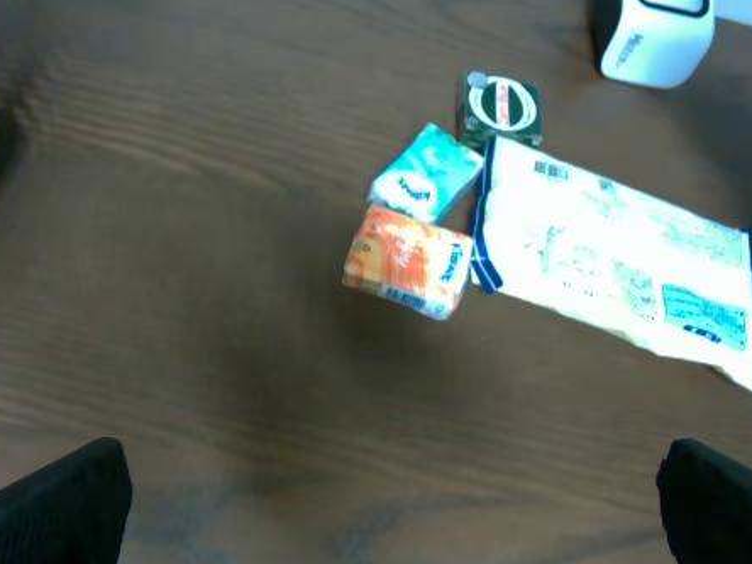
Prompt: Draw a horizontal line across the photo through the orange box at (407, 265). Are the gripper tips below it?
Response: yes

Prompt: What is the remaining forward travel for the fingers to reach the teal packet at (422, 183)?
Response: 11.4 inches

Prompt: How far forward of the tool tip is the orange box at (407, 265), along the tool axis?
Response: 9.5 inches

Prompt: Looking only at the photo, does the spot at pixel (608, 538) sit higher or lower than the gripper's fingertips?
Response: lower

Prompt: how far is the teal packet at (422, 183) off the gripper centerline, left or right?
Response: right by 0.8 inches

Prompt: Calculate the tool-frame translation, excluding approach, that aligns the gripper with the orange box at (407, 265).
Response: right by 0.4 inches / down by 2.9 inches

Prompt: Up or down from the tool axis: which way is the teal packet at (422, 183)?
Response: down

